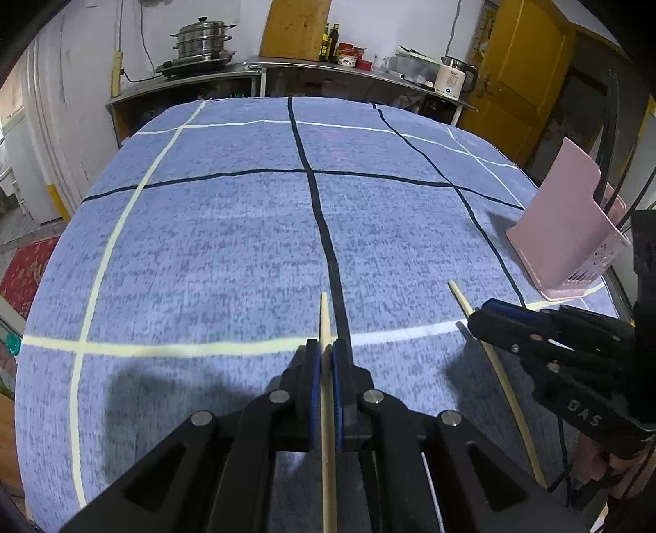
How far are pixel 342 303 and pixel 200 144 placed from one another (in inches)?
9.59

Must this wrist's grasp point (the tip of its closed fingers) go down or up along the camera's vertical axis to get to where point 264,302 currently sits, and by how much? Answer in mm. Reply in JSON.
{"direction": "up", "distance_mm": 23}

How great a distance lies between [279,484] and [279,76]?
4.793 feet

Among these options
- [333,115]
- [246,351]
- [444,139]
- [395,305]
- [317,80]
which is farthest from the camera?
[317,80]

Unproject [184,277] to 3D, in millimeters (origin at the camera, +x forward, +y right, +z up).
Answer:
(135, -84, 3)

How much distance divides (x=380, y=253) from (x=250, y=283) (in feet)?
0.29

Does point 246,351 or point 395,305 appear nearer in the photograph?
point 246,351

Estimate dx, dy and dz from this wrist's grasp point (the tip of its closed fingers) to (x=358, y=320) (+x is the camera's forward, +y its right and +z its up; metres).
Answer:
(0.009, 0.020, 0.013)

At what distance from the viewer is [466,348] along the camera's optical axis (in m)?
0.14

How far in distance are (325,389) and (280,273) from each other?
7.2 centimetres

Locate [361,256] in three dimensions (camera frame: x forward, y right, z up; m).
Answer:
(0.167, 0.025, 0.017)

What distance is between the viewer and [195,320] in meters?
0.12

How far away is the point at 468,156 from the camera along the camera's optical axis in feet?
1.18

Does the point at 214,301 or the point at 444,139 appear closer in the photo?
the point at 214,301

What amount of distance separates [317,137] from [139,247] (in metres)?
0.23

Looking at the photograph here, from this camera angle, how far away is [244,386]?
0.357 feet

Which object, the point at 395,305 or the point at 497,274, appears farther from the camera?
the point at 497,274

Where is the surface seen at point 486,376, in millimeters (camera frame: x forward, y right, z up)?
(128, 102, -60)

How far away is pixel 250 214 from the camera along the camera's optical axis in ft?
0.57

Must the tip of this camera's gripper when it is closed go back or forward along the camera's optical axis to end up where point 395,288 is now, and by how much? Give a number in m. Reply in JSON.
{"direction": "forward", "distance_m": 0.026}

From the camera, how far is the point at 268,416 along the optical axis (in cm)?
6.8

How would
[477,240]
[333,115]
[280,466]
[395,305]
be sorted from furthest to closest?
[333,115] > [477,240] > [395,305] > [280,466]

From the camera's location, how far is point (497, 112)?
1018 mm

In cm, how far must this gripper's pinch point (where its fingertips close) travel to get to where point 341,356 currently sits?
3.0

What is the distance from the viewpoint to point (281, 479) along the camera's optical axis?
0.09 meters

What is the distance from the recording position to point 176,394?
9.8 centimetres

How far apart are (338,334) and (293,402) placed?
0.06 m
